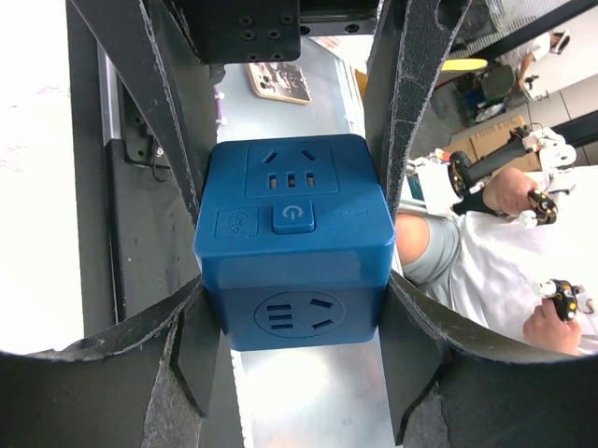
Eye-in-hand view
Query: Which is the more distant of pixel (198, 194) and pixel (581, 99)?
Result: pixel (581, 99)
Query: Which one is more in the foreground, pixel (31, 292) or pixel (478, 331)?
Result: pixel (478, 331)
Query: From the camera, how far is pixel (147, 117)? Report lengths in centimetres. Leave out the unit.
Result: 10.7
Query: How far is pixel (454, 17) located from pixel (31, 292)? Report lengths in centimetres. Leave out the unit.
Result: 35.2
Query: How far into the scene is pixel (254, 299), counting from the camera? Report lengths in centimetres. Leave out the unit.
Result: 11.4
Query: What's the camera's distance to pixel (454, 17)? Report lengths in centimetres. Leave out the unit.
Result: 9.3
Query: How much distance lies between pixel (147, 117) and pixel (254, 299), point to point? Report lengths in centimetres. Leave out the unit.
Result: 6.3
